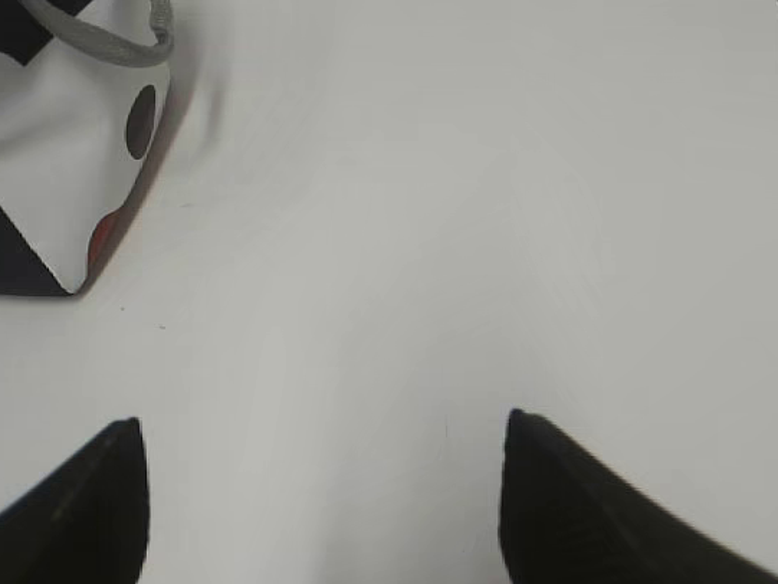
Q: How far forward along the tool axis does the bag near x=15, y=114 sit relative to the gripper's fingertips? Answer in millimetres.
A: 308 millimetres.
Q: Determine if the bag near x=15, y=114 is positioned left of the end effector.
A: Yes.
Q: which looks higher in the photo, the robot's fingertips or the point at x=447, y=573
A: The robot's fingertips.
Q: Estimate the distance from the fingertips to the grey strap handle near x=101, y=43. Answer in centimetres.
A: 33.9 centimetres.
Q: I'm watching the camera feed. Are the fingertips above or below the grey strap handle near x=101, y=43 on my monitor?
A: Below.
